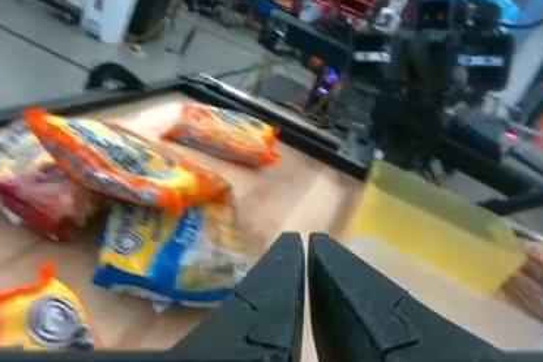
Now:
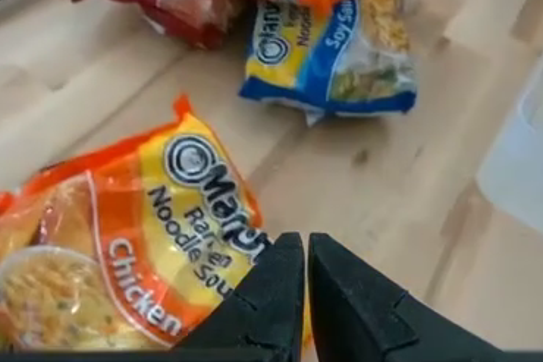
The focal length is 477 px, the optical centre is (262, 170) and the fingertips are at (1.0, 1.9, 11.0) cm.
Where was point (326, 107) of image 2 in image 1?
[173, 296]
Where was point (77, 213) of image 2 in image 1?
out of view
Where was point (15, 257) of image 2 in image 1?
out of view
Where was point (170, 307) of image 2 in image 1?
out of view
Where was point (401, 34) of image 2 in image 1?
[238, 238]
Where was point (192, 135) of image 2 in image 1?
[57, 297]
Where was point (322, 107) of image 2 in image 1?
[169, 296]
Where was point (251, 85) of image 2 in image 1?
[106, 272]
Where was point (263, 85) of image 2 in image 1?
[118, 272]
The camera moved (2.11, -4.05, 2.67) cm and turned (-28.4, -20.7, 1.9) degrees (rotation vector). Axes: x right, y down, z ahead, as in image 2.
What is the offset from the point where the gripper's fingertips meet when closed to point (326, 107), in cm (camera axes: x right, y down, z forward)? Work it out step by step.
Same point in image 1: (173, 296)
Lens distortion: small
With the camera's turn undone = (173, 296) rotated by (28.4, 20.7, -1.9) degrees = (351, 52)
Disparity in y = 52 - 107 = -55 px
Pixels from centre = 52 - 170 = -118 px
Depth = (focal length * move down - pixels from centre * move ahead) / disparity = (477 * (-4.05) - (-118) * 2.67) / (-55) = (-1931.85 - (-315.06)) / (-55) = -1616.79 / (-55) = 29.4 cm
Right of the camera = (x - centre x) * depth / focal length = (326 - 262) * 29.4 / 477 = 3.9 cm
Down from the camera = (y - centre y) * depth / focal length = (107 - 170) * 29.4 / 477 = -3.9 cm
Offset = (right, down, depth) - fingertips = (3.9, -3.9, 29.4) - (1.0, 1.9, 11.0) = (2.9, -5.8, 18.4) cm
Is that point where the fingertips would close? no
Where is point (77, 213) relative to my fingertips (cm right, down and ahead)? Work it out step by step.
Same point in image 1: out of view, so can't triangulate
Estimated depth: about 18.5 cm
Right of the camera = (x - centre x) * depth / focal length = (77 - 262) * 18.5 / 477 = -7.2 cm
Down from the camera = (y - centre y) * depth / focal length = (213 - 170) * 18.5 / 477 = 1.7 cm
Offset = (right, down, depth) - fingertips = (-7.2, 1.7, 18.5) - (1.0, 1.9, 11.0) = (-8.2, -0.2, 7.5) cm
Is that point where the fingertips would close? no
